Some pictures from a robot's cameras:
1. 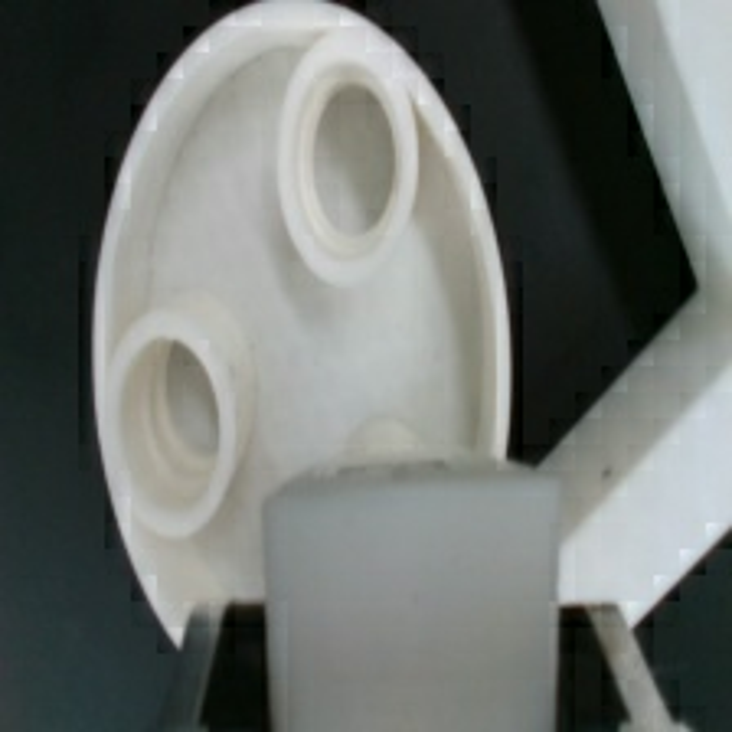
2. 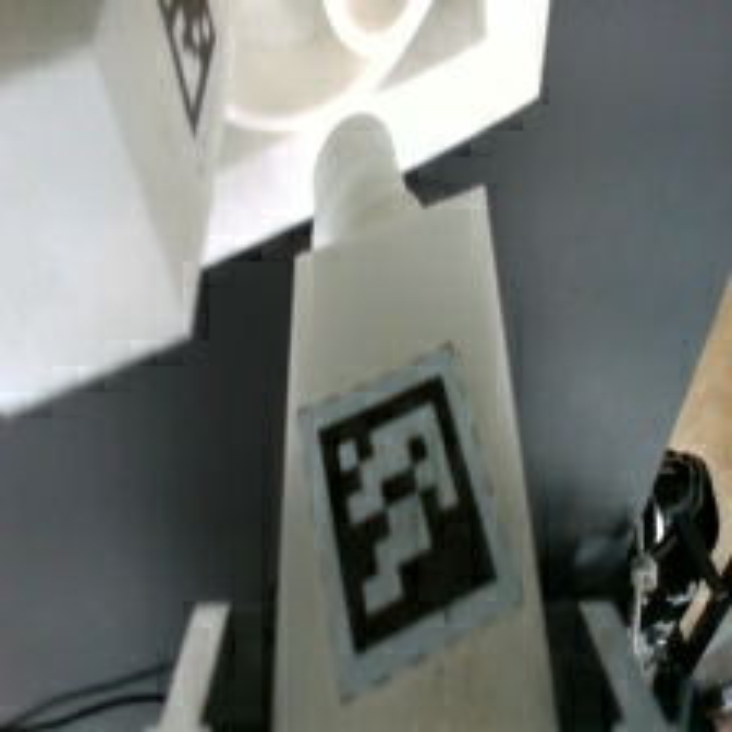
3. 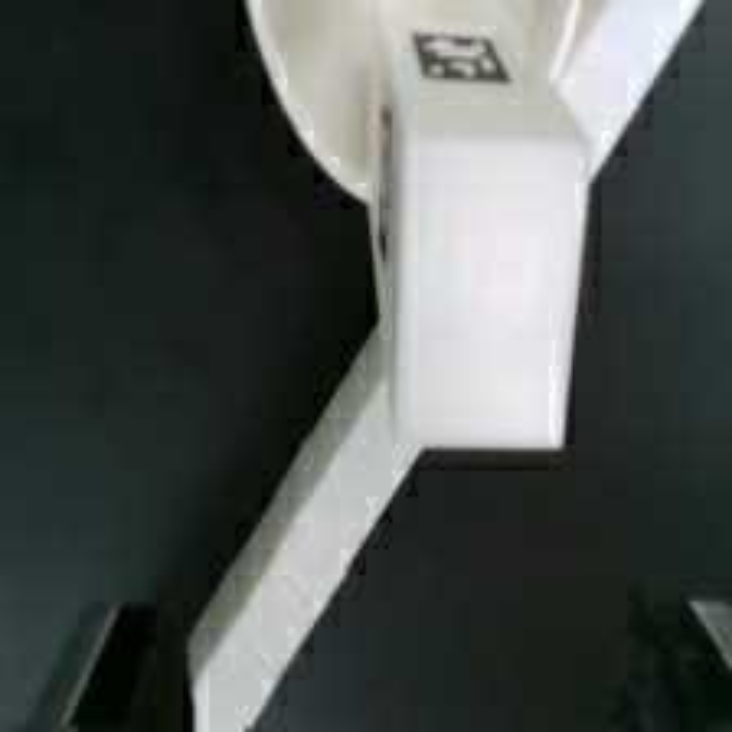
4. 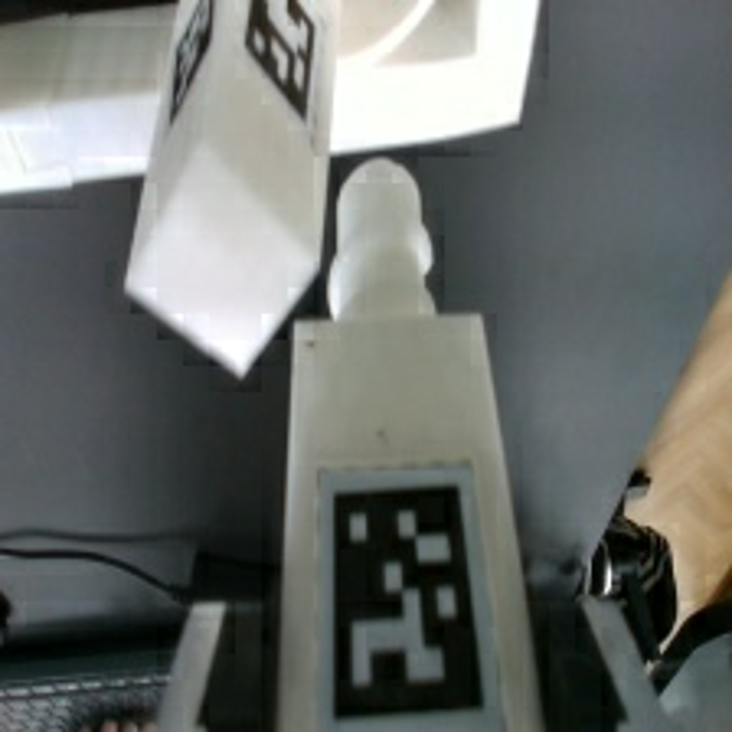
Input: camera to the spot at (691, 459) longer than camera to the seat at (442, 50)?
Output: Yes.
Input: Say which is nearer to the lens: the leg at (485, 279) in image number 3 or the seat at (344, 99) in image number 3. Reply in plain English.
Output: The closer one is the leg.
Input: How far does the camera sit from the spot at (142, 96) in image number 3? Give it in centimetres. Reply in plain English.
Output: The depth is 17.3 cm.
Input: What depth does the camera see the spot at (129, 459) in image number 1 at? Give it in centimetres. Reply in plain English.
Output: About 14.4 cm from the camera.
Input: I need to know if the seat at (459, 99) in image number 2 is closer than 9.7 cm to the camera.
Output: No.
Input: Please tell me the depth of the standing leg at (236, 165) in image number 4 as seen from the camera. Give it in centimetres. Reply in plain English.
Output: I'd estimate 12.3 cm.
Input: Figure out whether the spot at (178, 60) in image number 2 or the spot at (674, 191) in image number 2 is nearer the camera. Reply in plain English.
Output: The spot at (178, 60) in image number 2 is closer.
